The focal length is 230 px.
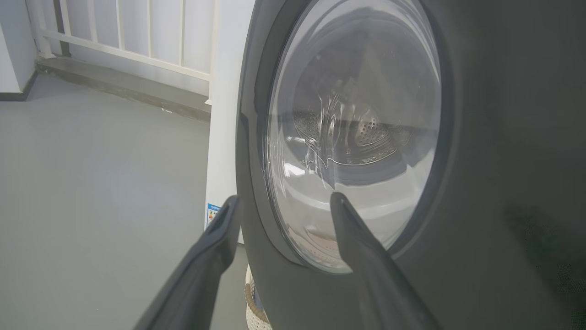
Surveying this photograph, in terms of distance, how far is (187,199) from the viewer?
28.66 inches

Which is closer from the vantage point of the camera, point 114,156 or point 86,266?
point 86,266

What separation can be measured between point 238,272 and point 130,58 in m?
1.36

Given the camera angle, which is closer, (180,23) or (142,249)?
(142,249)

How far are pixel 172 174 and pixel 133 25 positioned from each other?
2.869 feet

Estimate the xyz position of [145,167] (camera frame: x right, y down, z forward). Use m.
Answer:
(-0.526, 0.024, 0.803)

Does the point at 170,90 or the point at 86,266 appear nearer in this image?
the point at 86,266

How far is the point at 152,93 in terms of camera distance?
1206mm

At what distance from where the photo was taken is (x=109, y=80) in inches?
46.72

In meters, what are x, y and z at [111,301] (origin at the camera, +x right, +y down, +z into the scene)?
(-0.365, 0.285, 0.439)

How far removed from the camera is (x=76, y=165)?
717 millimetres

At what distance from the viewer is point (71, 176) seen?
677 mm

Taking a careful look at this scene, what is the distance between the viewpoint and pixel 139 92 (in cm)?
117.8

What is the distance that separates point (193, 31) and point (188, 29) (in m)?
0.03

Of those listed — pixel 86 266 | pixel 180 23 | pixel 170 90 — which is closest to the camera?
pixel 86 266

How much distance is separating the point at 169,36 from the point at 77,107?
21.51 inches

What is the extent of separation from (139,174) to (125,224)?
0.22m

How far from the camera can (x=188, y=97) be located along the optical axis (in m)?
1.27

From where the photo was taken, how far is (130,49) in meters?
1.17

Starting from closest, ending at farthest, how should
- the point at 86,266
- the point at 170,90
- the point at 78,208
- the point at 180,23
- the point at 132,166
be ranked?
the point at 86,266
the point at 78,208
the point at 132,166
the point at 180,23
the point at 170,90

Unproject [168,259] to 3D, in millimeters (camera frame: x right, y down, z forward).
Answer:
(-304, 241, 546)

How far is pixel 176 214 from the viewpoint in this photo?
66.6 cm

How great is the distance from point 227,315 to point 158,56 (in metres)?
1.26
